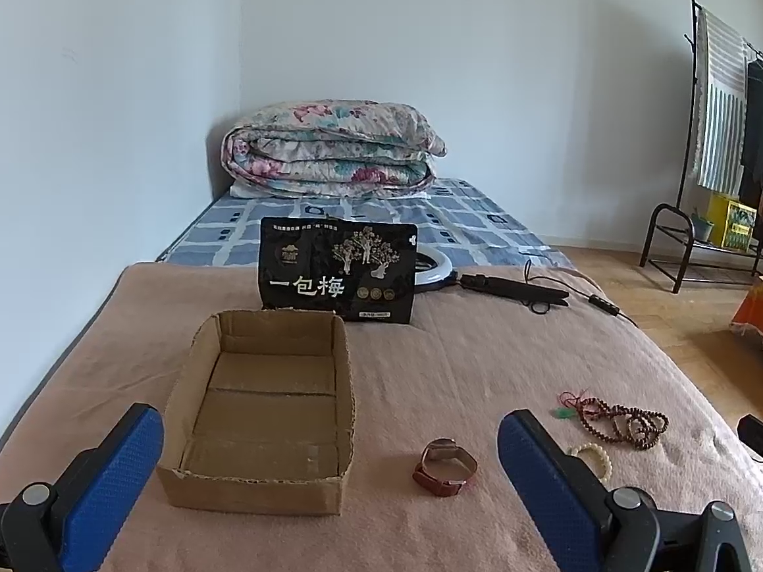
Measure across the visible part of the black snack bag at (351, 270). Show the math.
Actual size: about 23.6 cm
Endpoints: (258, 263), (414, 275)
Apparent size = sqrt((414 - 258)^2 + (275 - 263)^2) = 156 px
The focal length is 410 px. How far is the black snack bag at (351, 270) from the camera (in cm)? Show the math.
Depth = focal length * actual size / apparent size = 410 * 23.6 / 156 = 62.0 cm
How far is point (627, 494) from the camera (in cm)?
6.2
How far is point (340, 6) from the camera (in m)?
1.44
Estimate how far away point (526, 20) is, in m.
1.42
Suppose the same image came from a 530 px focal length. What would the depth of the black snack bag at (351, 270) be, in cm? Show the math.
Depth = focal length * actual size / apparent size = 530 * 23.6 / 156 = 80.2 cm
